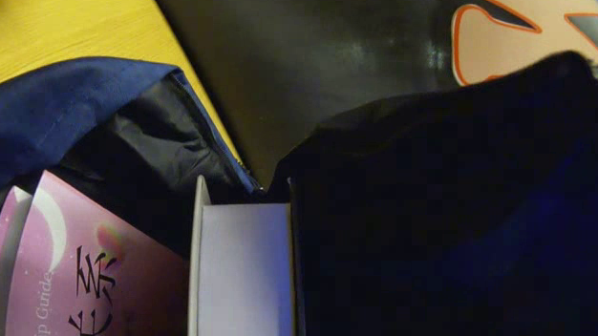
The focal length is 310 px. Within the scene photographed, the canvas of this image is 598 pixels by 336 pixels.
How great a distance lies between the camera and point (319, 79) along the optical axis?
369 mm

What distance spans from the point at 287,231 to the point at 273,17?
31.5 cm

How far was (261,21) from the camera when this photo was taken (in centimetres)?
31.9

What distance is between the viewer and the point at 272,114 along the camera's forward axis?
16.05 inches

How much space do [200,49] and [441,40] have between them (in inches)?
11.24

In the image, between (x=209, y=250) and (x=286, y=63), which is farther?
(x=286, y=63)

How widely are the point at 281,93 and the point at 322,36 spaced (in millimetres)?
104

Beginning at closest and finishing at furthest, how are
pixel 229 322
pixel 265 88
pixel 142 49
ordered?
1. pixel 229 322
2. pixel 142 49
3. pixel 265 88

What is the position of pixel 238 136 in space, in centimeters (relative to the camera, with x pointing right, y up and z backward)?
(-8.7, 5.4, -44.3)

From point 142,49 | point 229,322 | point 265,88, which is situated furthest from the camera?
point 265,88

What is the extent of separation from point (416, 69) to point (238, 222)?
0.342 metres

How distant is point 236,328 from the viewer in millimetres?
72

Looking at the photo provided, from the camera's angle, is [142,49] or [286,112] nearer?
[142,49]

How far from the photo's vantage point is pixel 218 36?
1.095ft

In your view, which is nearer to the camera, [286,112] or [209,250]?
[209,250]

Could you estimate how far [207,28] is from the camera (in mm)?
326

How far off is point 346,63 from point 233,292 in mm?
340

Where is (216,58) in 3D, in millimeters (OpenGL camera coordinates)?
(-96, 162, -357)

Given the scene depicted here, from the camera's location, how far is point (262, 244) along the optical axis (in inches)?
3.56

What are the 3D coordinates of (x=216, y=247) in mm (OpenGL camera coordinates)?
(-25, -27, -88)

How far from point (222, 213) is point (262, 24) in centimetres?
31.0

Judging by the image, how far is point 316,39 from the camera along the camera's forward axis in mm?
332

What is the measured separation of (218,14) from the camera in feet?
1.026
